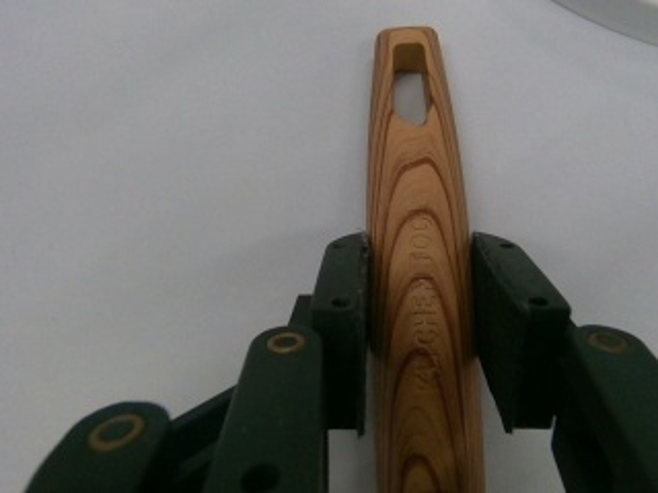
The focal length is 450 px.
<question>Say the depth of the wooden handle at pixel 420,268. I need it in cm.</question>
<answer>Roughly 8.7 centimeters.</answer>
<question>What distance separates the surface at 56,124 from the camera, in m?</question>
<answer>Estimated at 0.128 meters.</answer>
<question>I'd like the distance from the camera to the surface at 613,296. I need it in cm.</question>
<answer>Depth: 10.5 centimeters.</answer>
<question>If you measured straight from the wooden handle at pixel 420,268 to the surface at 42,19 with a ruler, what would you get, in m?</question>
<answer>Somewhere around 0.129 meters.</answer>
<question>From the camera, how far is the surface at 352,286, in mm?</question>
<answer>It's 77 millimeters away.</answer>
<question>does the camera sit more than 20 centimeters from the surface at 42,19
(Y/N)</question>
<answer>N</answer>
